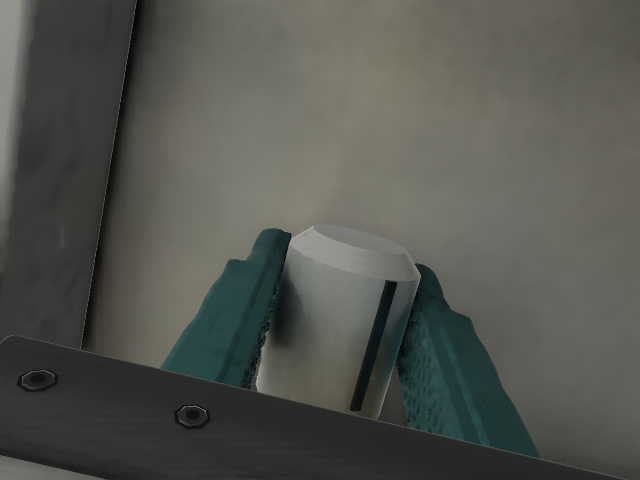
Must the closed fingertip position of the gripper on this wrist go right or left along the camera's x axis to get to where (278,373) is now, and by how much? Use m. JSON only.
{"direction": "left", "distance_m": 0.020}

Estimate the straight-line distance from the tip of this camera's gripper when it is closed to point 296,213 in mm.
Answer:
68

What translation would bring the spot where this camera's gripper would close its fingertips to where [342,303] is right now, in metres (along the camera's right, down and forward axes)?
(-0.002, 0.004, -0.049)

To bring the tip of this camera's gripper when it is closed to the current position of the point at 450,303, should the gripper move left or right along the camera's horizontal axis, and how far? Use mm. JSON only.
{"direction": "right", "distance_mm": 57}

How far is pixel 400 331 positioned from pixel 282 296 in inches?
1.44

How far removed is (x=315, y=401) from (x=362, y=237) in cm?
5.1

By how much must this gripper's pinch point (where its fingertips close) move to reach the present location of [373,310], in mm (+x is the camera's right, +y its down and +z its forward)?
(7, 6, -48)

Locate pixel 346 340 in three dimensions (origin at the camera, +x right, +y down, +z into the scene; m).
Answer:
(0.007, 0.028, 0.138)

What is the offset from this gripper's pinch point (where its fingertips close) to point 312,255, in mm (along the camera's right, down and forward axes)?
(-10, -9, -46)

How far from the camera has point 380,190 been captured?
23.9 centimetres

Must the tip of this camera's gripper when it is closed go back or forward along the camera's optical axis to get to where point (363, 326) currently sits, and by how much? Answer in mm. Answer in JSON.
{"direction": "back", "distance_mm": 47}

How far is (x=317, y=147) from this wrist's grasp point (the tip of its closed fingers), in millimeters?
79

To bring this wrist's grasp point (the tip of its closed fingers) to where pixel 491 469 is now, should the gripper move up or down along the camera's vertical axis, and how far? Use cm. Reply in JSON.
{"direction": "down", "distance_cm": 1.9}

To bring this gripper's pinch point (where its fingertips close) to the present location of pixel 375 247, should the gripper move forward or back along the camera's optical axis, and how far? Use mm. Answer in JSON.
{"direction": "back", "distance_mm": 40}

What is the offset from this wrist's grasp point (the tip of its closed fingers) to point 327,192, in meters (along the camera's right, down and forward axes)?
(-0.004, -0.037, 0.057)

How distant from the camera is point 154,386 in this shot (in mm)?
69

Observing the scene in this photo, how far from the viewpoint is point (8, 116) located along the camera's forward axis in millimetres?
172

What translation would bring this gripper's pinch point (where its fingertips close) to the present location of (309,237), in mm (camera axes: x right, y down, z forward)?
(-11, -14, -39)

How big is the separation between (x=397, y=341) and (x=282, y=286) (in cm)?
3.8

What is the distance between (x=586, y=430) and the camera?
0.828ft
